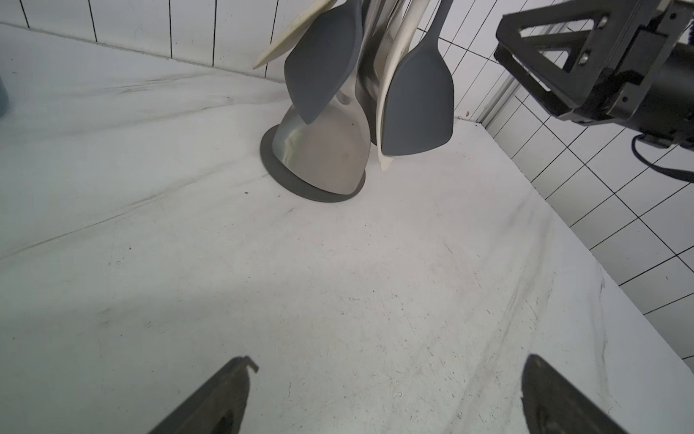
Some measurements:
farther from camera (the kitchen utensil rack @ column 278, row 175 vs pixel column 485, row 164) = Pixel column 485, row 164.
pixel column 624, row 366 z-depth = 36.1 cm.
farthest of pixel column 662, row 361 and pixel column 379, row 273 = Pixel column 662, row 361.
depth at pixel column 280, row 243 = 28.6 cm.
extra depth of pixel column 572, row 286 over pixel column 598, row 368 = 8.7 cm.
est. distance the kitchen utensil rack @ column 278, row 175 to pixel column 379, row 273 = 15.4 cm.
